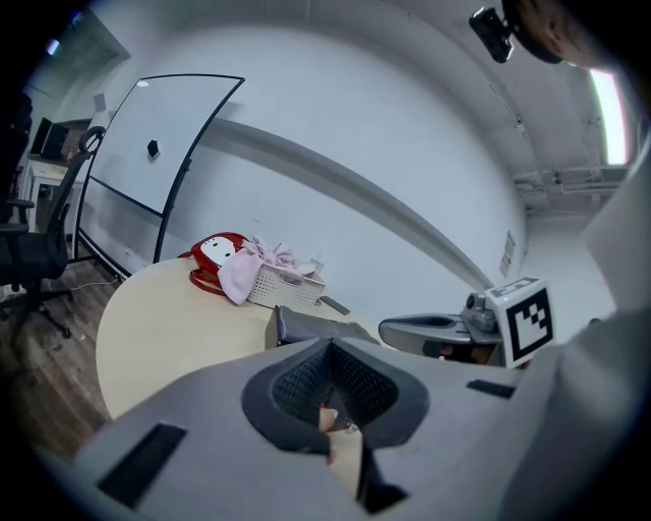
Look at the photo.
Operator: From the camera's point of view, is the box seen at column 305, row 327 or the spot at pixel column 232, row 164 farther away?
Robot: spot at pixel column 232, row 164
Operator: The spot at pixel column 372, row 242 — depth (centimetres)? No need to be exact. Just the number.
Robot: 106
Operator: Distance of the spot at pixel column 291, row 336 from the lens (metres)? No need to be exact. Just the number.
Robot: 0.26
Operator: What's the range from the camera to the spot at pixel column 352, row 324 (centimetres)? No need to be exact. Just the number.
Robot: 43
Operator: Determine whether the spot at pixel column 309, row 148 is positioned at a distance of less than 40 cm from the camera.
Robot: No.
